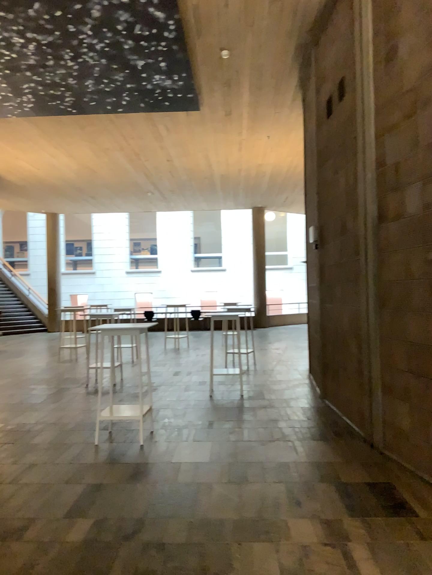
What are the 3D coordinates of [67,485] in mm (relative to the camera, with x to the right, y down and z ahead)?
(-1173, 1567, 3783)

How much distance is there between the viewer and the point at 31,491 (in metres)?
3.67

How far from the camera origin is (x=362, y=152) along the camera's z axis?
4.62 meters

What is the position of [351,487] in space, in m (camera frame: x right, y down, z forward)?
(1.02, 1.53, 3.65)

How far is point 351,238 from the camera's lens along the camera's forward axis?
4.96 metres

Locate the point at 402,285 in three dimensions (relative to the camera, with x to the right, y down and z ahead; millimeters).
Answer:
(1516, -5, 3930)

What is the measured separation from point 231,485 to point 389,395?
159 cm

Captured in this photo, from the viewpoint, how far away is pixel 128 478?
153 inches

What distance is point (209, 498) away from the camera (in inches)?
137

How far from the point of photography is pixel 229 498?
346cm

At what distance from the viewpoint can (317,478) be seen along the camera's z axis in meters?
3.82

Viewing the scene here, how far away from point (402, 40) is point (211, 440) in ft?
12.9

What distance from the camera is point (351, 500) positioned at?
11.2 ft

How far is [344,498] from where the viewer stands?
3447mm
